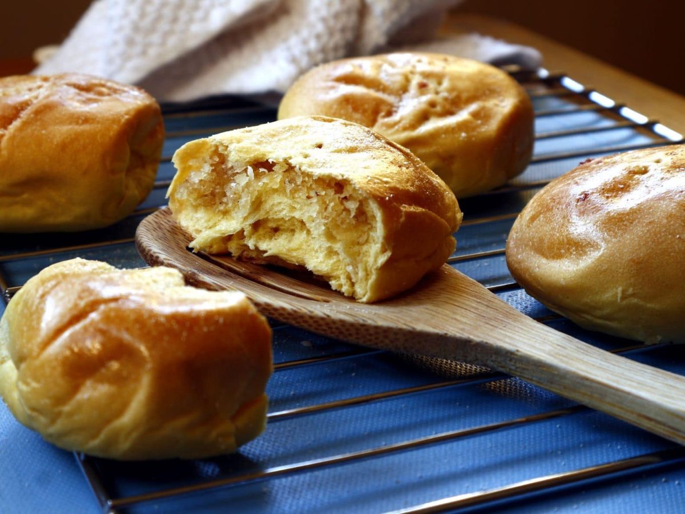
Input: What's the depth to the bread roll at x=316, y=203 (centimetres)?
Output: 36.3 centimetres
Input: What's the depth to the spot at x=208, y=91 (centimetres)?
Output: 53.6 centimetres
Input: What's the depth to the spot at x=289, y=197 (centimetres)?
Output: 36.8 centimetres
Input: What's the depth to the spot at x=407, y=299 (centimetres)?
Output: 35.5 centimetres
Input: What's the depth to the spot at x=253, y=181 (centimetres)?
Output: 37.0 centimetres
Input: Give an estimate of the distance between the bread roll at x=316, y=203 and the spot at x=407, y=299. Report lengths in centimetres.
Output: 3.7 centimetres
